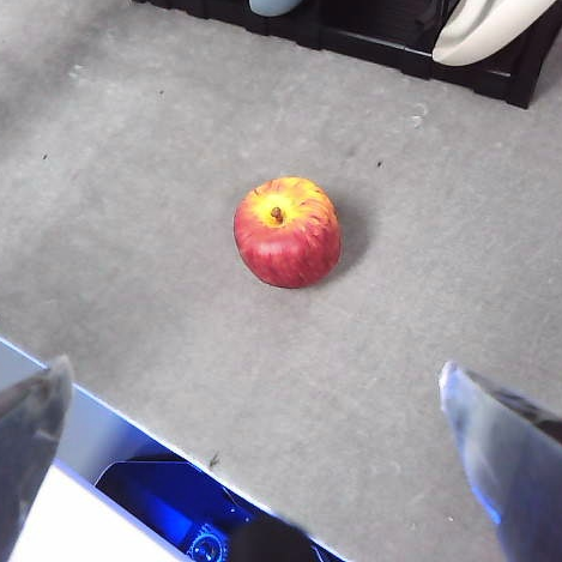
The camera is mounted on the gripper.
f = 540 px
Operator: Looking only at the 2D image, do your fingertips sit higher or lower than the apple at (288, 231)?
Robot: lower
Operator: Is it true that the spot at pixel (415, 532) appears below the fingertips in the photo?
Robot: yes
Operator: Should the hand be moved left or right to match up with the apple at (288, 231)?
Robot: right
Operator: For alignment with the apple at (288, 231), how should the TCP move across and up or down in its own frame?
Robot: 0.017 m right and 0.025 m down
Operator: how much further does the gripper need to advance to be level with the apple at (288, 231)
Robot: approx. 0.207 m
